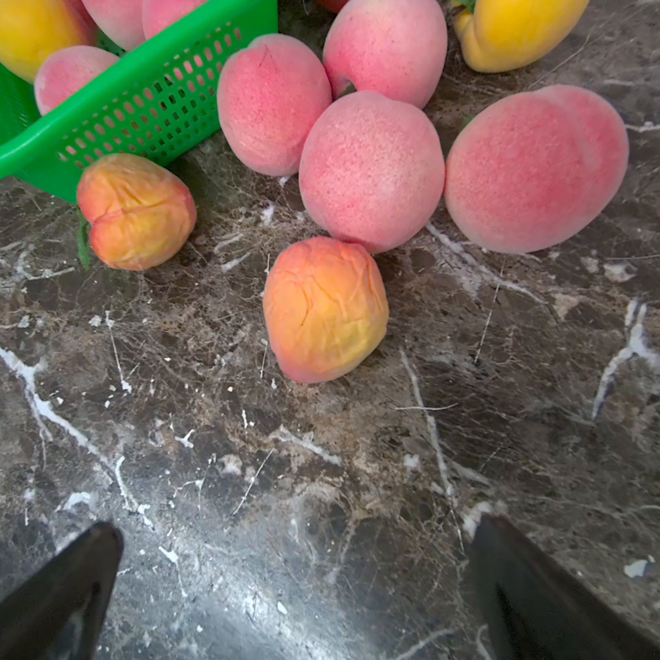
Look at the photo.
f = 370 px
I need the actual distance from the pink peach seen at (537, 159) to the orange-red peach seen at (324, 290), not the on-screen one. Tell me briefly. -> The pink peach seen at (537, 159) and the orange-red peach seen at (324, 290) are 11.2 cm apart.
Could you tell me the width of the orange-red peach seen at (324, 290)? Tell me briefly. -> The true width of the orange-red peach seen at (324, 290) is 6.2 cm.
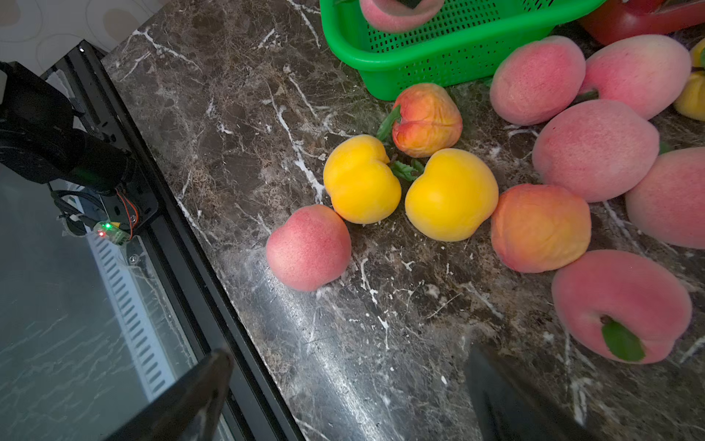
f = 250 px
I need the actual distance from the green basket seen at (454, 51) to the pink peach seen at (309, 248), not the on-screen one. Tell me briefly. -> The green basket seen at (454, 51) and the pink peach seen at (309, 248) are 20.7 cm apart.
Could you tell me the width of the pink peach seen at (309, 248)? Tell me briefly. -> The true width of the pink peach seen at (309, 248) is 7.9 cm.
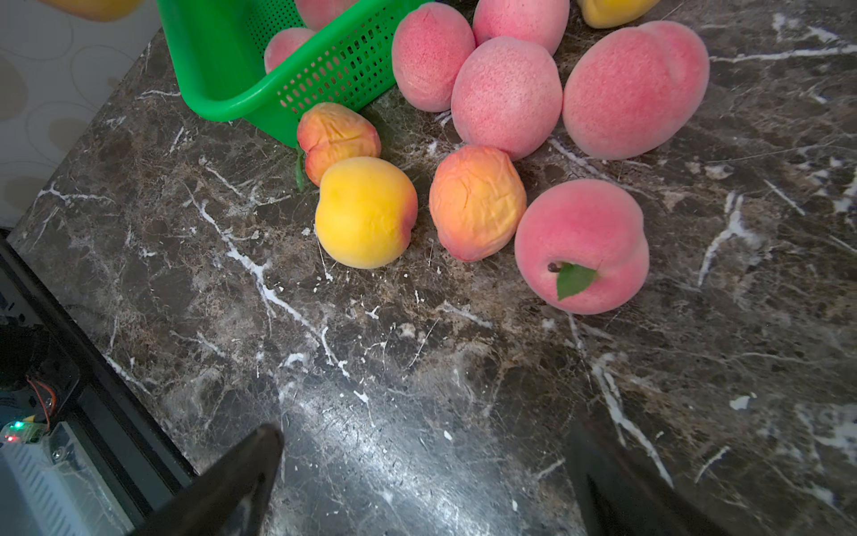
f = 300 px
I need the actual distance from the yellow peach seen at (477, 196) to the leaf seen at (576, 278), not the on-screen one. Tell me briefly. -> The yellow peach seen at (477, 196) and the leaf seen at (576, 278) are 7.3 cm apart.
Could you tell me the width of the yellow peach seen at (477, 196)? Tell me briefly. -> The true width of the yellow peach seen at (477, 196) is 6.2 cm.
